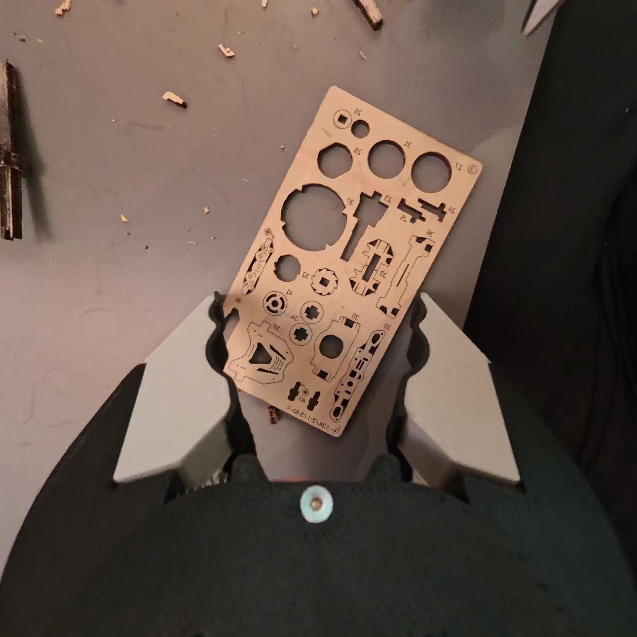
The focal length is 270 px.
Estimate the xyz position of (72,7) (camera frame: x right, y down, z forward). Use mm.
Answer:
(-129, -163, 140)

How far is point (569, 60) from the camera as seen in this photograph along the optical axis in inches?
5.60

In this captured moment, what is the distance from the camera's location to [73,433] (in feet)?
0.504

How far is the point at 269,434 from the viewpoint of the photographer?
15.4 cm

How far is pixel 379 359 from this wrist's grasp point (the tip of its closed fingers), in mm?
51

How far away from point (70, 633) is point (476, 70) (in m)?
0.235

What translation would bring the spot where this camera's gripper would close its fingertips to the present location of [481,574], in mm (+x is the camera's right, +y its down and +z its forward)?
(25, 55, -111)

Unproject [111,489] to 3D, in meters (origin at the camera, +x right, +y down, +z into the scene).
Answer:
(-0.043, 0.035, 0.055)

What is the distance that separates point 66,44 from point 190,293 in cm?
14.5

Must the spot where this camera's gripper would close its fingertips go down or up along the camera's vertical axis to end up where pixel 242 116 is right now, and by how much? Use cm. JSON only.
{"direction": "up", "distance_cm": 9.3}

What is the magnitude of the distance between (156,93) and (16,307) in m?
0.141

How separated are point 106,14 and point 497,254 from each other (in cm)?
24.5

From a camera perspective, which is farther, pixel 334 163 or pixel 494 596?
pixel 334 163

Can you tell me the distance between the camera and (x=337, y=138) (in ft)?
0.466

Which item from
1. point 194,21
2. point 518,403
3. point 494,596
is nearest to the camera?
point 494,596

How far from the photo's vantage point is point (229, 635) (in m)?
0.036

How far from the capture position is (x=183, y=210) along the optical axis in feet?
0.481

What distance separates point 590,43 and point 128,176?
25.7 cm

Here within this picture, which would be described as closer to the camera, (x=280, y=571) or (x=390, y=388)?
(x=280, y=571)

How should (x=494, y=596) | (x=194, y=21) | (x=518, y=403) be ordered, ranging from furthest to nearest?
1. (x=194, y=21)
2. (x=518, y=403)
3. (x=494, y=596)

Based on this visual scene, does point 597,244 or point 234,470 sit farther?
point 597,244

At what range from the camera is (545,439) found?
6.4 centimetres

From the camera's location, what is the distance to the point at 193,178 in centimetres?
14.6

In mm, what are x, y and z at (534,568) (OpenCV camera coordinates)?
(36, 41, 44)

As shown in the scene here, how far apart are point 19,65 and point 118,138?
6.3cm

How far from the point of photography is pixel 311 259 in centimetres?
14.6

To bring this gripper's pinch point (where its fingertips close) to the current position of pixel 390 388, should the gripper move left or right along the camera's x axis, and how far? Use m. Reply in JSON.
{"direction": "right", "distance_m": 0.041}
